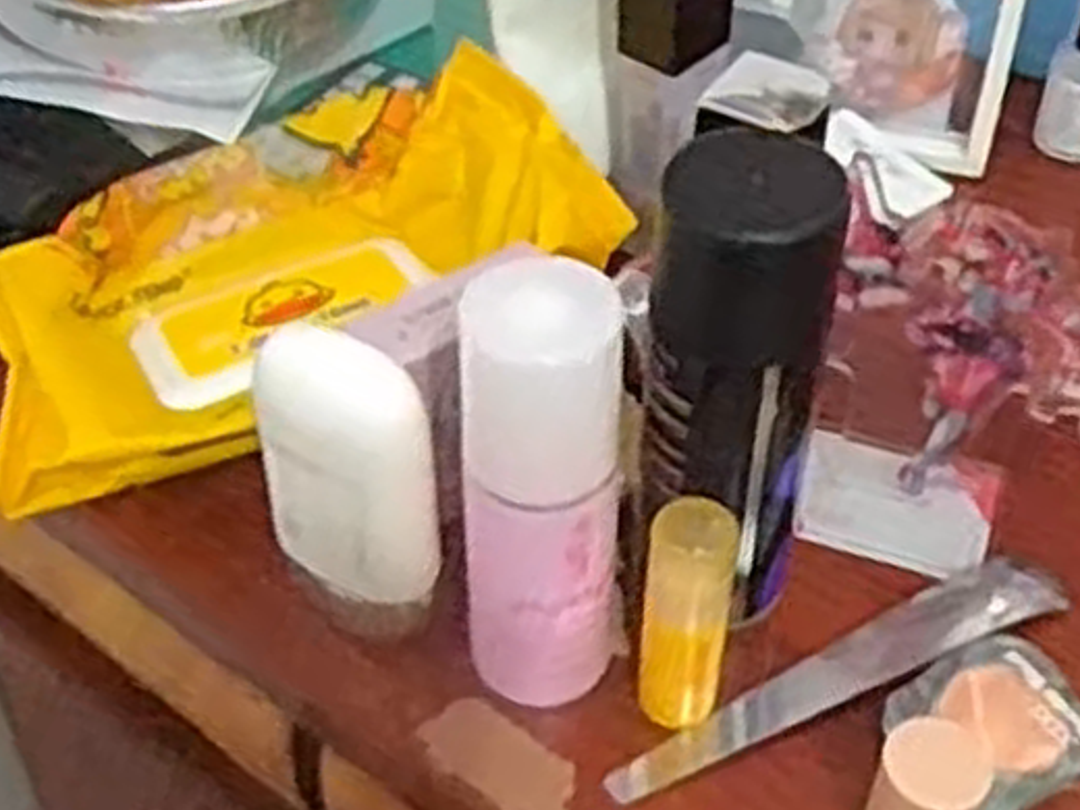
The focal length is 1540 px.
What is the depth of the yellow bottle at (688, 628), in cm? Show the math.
Edges: (698, 497), (673, 731)
True span ~ 6.0 cm
Apparent span = sqrt((698 - 673)**2 + (731 - 497)**2) = 235 px
Distance from the camera = focal length * true span / apparent span = 1540 * 6.0 / 235 = 39.3 cm
